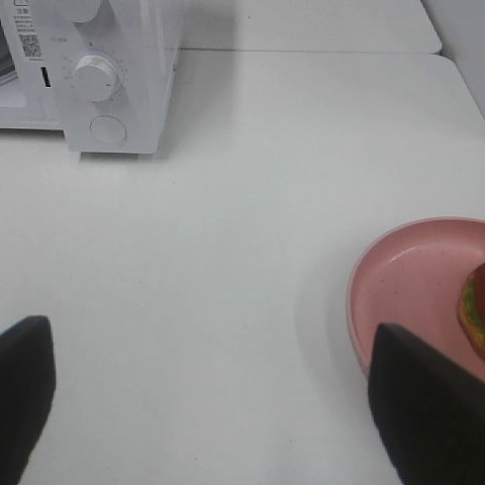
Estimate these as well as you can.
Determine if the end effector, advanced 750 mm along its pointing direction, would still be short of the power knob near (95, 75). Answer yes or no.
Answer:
No.
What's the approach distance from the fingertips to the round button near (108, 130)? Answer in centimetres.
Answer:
About 40.3 cm.
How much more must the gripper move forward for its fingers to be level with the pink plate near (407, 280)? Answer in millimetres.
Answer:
About 263 mm.
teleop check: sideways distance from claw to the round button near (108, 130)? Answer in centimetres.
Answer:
Left by 9.8 cm.
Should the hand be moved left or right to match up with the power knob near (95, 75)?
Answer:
Left.
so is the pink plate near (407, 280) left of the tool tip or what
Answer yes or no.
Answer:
No.
